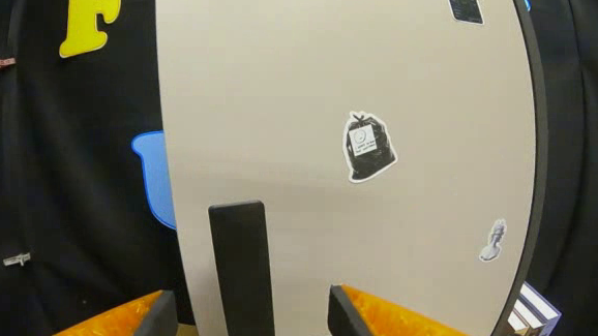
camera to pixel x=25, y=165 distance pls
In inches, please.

About 29.7 in from the camera.

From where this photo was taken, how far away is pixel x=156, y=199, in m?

About 0.774 m.

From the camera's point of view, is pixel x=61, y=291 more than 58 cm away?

Yes

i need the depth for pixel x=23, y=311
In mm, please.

Estimated at 679 mm.

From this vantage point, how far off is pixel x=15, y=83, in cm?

I'd estimate 73.8 cm.

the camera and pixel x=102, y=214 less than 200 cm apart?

Yes

